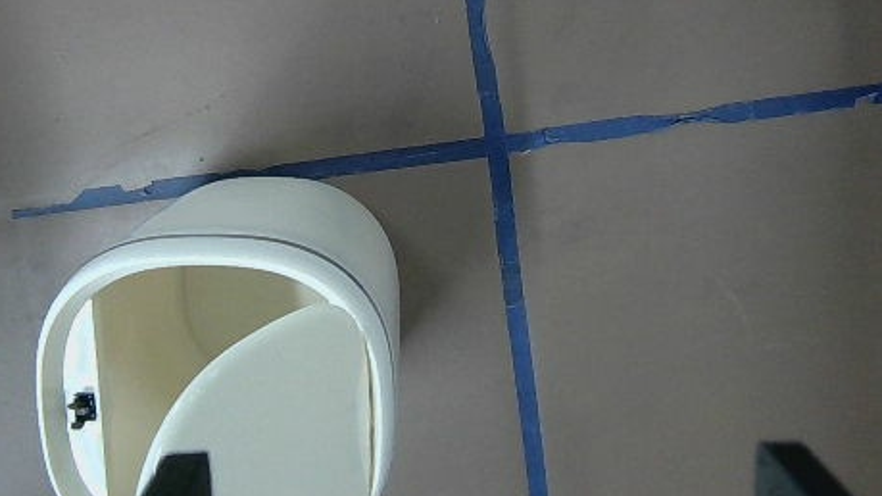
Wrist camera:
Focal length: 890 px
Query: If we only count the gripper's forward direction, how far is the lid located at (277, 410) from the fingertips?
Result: 11.6 centimetres.
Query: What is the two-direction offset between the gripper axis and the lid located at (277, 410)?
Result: It's 5.4 centimetres to the left and 3.8 centimetres down in the gripper's frame.
